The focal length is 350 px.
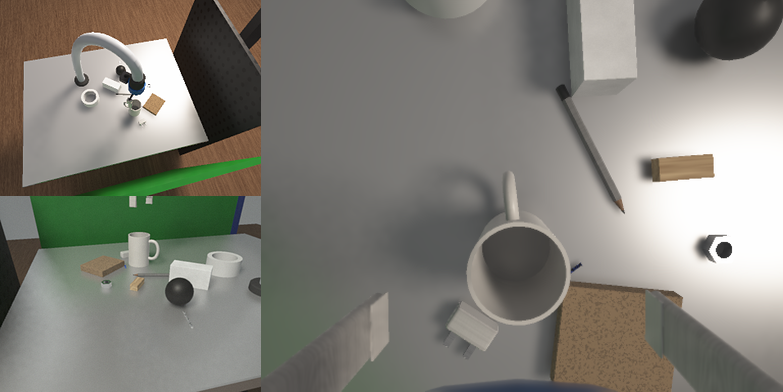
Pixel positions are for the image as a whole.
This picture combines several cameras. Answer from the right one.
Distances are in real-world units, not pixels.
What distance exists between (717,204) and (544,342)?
218 mm

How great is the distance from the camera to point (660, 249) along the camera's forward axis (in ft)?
1.13

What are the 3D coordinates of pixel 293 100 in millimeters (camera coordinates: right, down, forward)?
(-214, -89, 326)

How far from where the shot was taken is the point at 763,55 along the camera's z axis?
1.118ft

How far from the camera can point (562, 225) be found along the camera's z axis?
1.115 feet

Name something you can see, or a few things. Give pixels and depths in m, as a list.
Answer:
- pencil [589,146]: 0.329 m
- charger [470,329]: 0.320 m
- ball [736,27]: 0.281 m
- nut [727,251]: 0.340 m
- mug [517,266]: 0.336 m
- box [607,340]: 0.325 m

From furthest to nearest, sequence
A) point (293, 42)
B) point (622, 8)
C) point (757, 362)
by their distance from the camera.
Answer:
point (757, 362) > point (293, 42) > point (622, 8)

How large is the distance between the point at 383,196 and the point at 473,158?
0.09 m

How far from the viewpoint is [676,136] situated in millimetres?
341

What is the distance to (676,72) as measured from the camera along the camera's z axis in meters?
0.34

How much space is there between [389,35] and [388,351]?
0.985 feet

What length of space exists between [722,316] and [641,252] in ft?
0.34

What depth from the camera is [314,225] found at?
33.1 cm

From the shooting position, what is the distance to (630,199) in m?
0.34

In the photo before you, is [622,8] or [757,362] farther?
[757,362]

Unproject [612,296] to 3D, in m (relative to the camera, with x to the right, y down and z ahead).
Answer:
(0.084, 0.093, 0.323)

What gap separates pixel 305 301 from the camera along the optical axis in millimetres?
333
